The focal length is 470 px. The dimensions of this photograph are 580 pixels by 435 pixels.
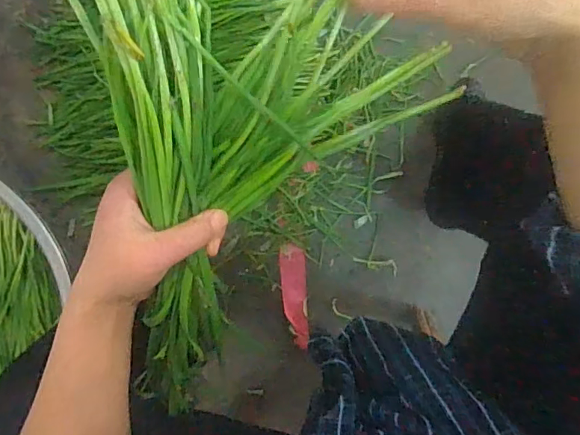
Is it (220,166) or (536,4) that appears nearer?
(536,4)

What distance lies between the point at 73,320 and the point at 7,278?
495 mm

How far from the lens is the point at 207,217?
0.308 meters

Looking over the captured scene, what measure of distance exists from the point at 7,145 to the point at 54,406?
2.133 ft

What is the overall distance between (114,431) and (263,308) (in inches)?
20.18

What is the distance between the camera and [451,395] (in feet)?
1.301

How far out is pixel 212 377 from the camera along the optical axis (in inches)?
32.25

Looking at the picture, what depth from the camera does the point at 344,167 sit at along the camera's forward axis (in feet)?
2.658

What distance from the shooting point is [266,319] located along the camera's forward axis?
2.730ft

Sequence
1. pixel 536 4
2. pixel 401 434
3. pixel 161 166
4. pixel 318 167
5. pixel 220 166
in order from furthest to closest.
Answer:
pixel 318 167 > pixel 401 434 > pixel 220 166 > pixel 161 166 > pixel 536 4

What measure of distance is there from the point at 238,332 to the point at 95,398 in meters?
0.520

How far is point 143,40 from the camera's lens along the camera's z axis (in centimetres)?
22.9

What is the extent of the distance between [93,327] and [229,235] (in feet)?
1.668

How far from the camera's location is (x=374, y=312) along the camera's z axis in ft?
2.667

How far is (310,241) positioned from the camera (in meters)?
0.823

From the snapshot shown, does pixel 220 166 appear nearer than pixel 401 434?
Yes

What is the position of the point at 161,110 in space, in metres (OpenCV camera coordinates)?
(-0.068, -0.056, 0.251)

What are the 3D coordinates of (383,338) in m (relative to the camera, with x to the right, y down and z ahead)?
(0.101, 0.130, 0.508)

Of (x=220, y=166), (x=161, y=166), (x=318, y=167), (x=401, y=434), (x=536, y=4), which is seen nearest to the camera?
(x=536, y=4)

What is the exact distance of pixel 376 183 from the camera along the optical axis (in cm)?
82.1

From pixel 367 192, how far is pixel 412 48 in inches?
9.90

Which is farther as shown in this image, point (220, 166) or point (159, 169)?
point (220, 166)

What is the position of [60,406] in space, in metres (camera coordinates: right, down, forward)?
(-0.149, 0.123, 0.307)
